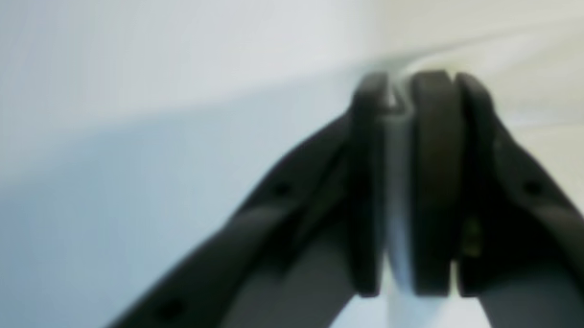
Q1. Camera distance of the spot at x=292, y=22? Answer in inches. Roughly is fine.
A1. 7 in

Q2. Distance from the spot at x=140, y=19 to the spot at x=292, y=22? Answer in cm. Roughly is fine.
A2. 5 cm

